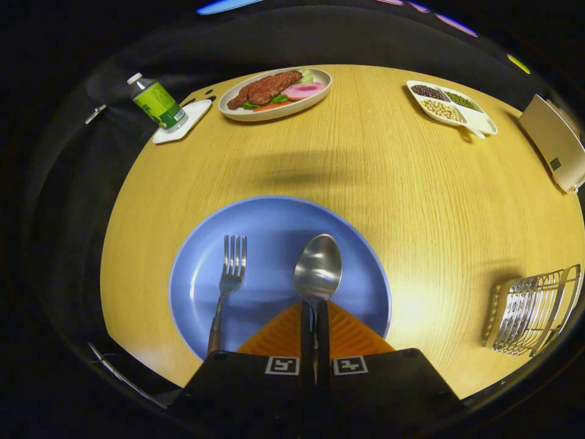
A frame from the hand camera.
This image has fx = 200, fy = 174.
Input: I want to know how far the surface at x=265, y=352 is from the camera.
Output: 73 mm
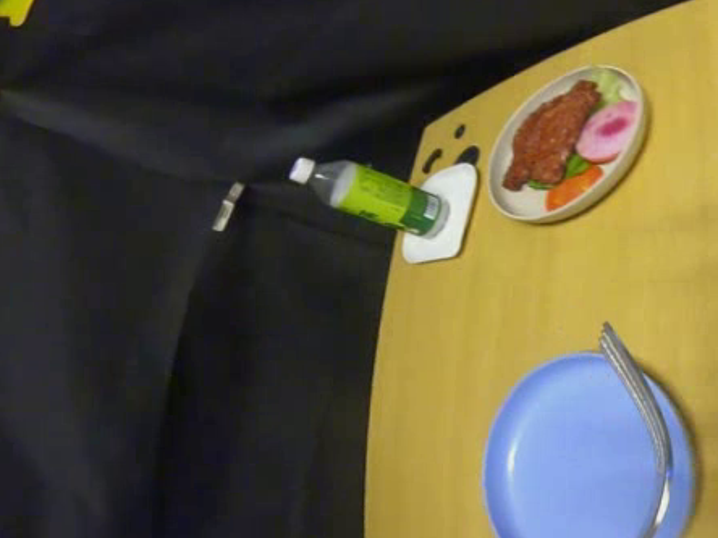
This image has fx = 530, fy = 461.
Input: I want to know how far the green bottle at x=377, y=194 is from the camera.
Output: 655 mm
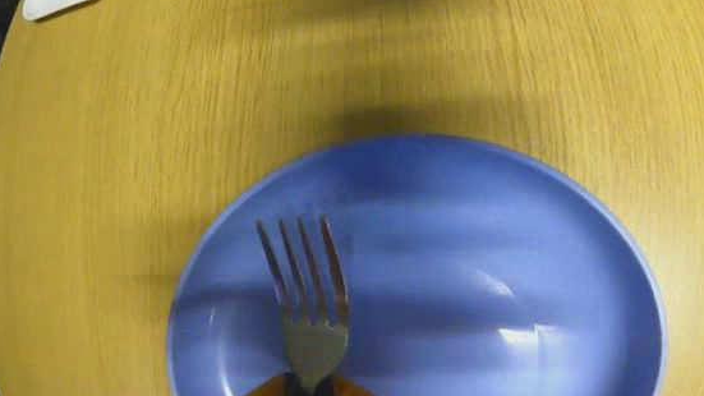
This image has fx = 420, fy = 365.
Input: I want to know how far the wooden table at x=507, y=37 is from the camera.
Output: 169 mm
